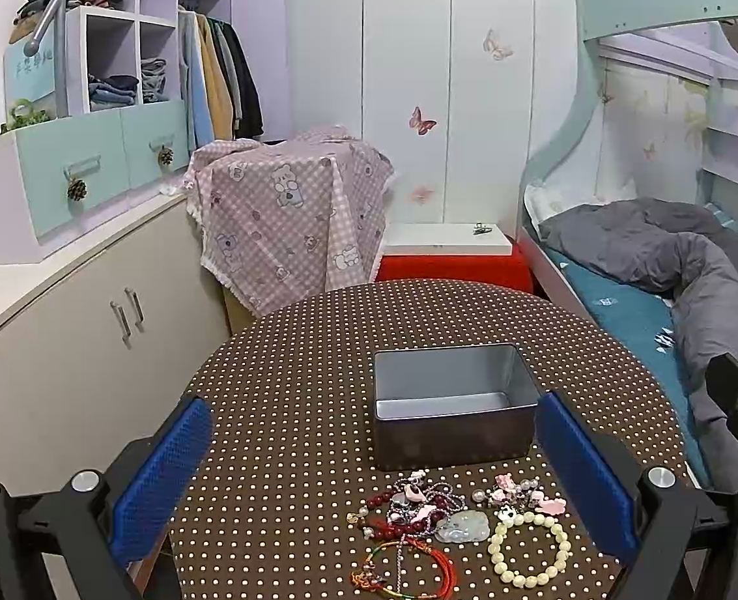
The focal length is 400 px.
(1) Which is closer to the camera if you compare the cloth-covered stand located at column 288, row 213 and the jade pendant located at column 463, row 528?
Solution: the jade pendant
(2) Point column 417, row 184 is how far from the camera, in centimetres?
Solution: 181.3 cm
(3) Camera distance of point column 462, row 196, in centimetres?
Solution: 182.5 cm
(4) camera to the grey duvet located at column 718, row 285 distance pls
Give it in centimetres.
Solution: 75.5 cm
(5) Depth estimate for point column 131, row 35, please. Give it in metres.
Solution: 0.826 m
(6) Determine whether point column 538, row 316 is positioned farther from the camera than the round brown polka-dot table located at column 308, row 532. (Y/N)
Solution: Y
